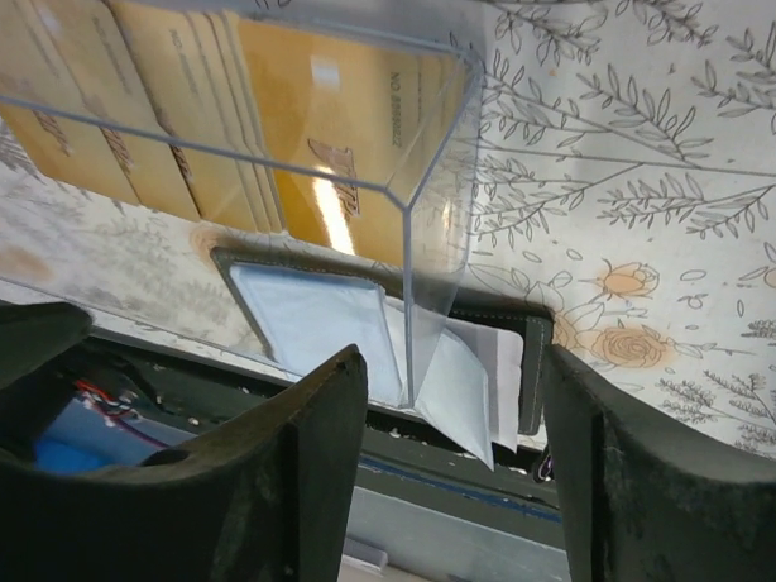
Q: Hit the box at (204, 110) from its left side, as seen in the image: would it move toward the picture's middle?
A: yes
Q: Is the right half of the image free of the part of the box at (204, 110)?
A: yes
